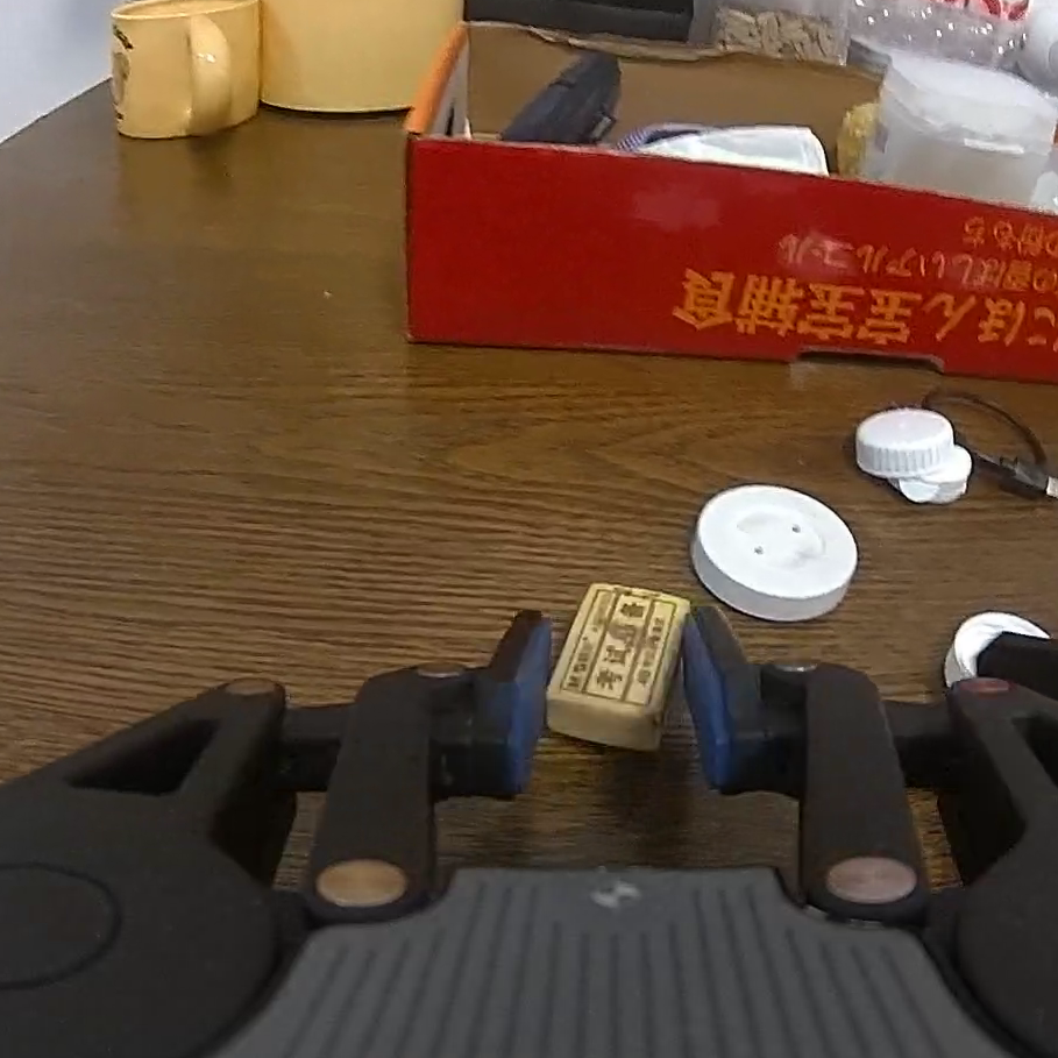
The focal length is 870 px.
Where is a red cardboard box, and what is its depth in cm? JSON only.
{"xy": [801, 291], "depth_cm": 27.8}
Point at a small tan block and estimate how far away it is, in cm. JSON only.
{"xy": [617, 664], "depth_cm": 14.6}
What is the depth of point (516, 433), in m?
0.248
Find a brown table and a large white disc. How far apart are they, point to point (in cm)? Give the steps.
Brown table: pixel (103, 477), depth ≈ 20.8 cm
Large white disc: pixel (774, 553), depth ≈ 20.4 cm
Gap in the image plane ≈ 17.9 cm
Depth gap = 20.8 − 20.4 = 0.4 cm
Straight-line distance = √(gap in the image plane² + depth gap²) = √(17.9² + 0.4²) = 17.9 cm
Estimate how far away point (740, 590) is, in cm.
19.6
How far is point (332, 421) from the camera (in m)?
0.242
